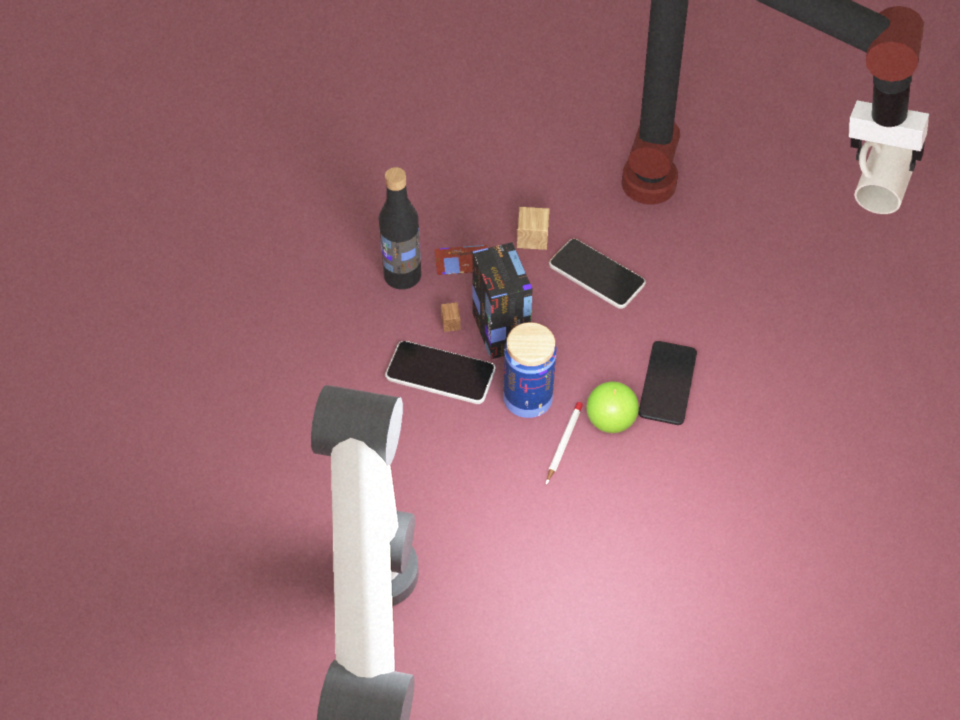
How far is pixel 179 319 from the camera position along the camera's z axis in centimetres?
212.4

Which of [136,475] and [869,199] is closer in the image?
[136,475]

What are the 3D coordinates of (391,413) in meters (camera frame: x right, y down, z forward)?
(-0.097, 0.059, 1.498)

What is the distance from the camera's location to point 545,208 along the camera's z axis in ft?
7.193

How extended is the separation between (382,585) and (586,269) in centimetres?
86.0

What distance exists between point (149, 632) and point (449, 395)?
546 millimetres

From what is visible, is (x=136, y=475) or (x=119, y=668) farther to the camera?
(x=136, y=475)

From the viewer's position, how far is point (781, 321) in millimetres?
2123

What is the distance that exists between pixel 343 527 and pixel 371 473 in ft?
0.218

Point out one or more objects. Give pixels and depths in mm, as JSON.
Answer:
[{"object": "block", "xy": [450, 317], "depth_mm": 2086}, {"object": "mug", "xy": [883, 177], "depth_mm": 2076}]

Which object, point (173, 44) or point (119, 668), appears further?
point (173, 44)

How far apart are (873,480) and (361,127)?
1.042 metres

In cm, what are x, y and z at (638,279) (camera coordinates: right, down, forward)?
(25.0, -12.7, 216.0)

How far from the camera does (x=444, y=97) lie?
2406 mm

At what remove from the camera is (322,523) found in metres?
1.918

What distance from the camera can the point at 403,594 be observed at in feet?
6.007

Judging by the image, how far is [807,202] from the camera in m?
2.265

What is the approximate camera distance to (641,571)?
6.153 feet
